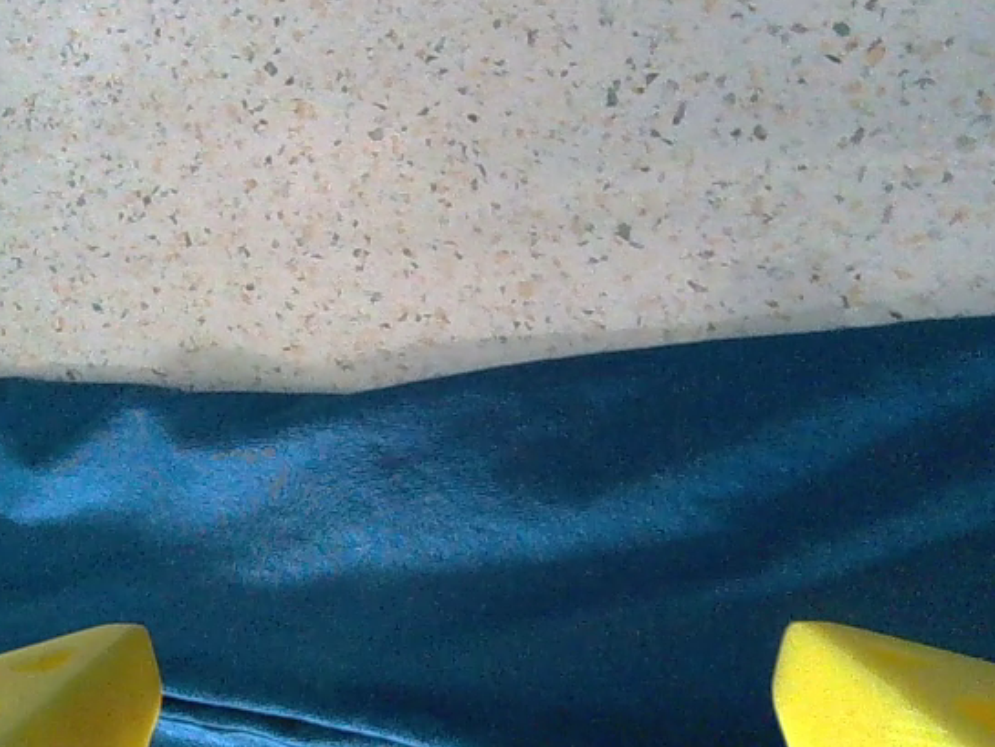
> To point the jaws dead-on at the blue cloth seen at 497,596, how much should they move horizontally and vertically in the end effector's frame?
right 0.009 meters and down 0.055 meters
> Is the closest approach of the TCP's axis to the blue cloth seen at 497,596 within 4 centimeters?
no
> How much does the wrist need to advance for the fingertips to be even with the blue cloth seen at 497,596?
0.073 meters
